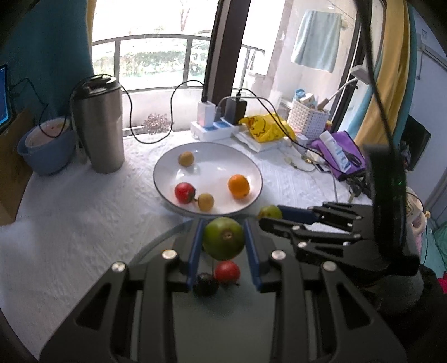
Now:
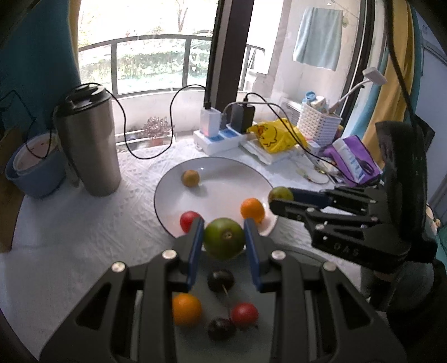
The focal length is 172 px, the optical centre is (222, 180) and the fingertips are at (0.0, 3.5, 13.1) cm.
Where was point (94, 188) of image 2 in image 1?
[100, 166]
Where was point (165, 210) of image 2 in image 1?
[162, 184]
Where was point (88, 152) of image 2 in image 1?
[99, 132]
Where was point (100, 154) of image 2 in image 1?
[109, 135]
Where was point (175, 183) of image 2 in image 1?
[172, 163]
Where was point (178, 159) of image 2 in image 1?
[176, 144]
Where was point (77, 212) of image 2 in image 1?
[83, 186]
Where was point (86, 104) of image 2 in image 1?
[101, 90]
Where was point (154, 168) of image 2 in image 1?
[154, 152]
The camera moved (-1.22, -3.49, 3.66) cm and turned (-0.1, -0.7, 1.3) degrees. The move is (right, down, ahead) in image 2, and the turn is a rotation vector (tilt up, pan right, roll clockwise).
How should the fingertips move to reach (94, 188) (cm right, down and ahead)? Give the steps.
In image 1: (100, 166)
Lens distortion: too large to triangulate
Depth ~ 21.7 cm
Right of the camera ~ -20.3 cm
Down from the camera ~ 1.3 cm
From the fingertips = (right, down, depth) - fingertips = (-20.3, 1.3, 21.7) - (0.0, 3.5, 13.1) = (-20.3, -2.2, 8.6) cm
Between the fingers? no
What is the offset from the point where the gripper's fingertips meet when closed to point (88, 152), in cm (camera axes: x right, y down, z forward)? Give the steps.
In image 1: (99, 132)
Lens distortion: too large to triangulate
Depth ~ 17.6 cm
Right of the camera ~ -17.9 cm
Down from the camera ~ -3.8 cm
From the fingertips = (right, down, depth) - fingertips = (-17.9, -3.8, 17.6) - (0.0, 3.5, 13.1) = (-17.9, -7.3, 4.5) cm
Between the fingers? no
